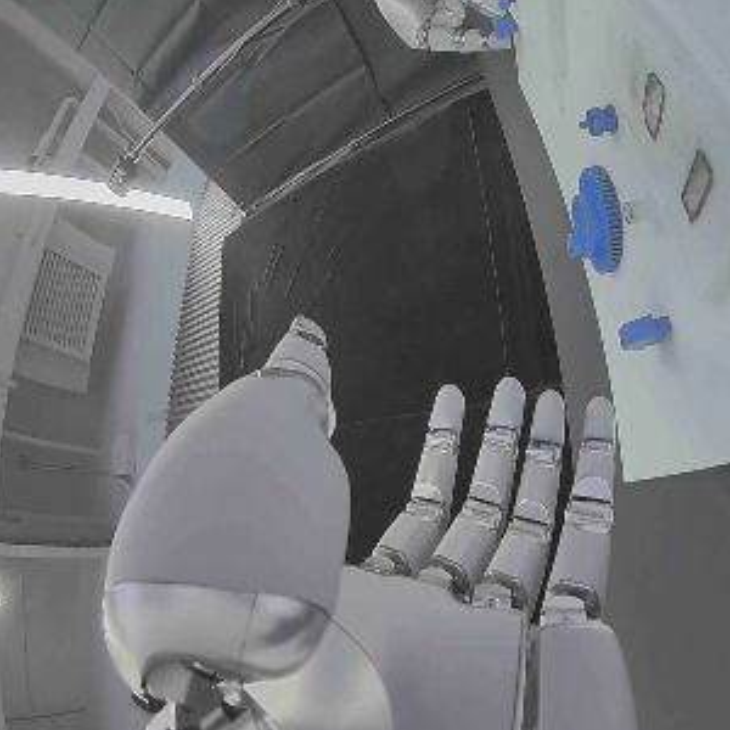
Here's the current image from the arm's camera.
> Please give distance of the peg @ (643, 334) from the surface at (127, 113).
Best guess: 334.4 centimeters.
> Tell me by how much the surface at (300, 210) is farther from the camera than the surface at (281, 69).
The gap is 32.3 centimeters.
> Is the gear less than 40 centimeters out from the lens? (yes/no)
yes
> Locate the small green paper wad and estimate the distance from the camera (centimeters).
This photo doesn't show any small green paper wad.
